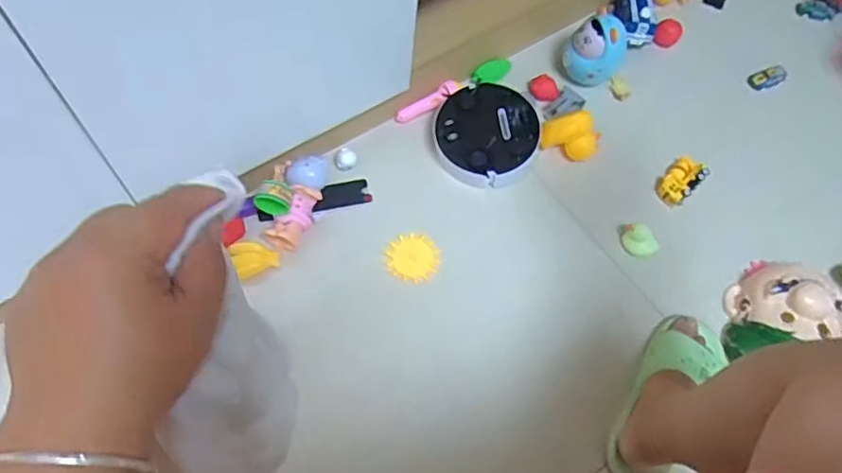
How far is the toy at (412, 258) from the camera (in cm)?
86.8
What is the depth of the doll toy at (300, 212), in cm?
85.8
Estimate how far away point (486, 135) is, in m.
0.909
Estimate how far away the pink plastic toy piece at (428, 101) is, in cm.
96.5
